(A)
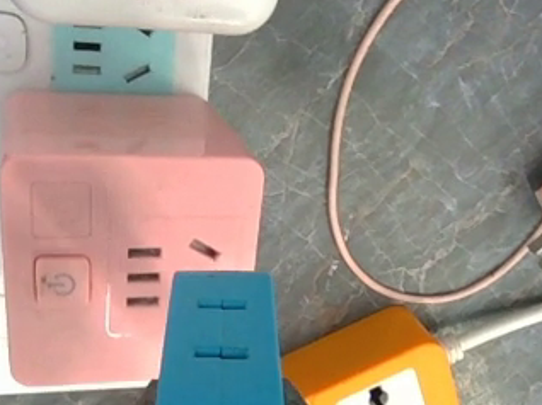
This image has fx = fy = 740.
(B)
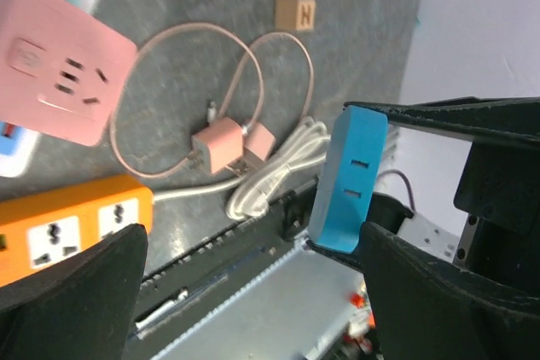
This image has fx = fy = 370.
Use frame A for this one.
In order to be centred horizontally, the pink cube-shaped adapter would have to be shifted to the right.
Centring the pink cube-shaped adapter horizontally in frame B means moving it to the right.
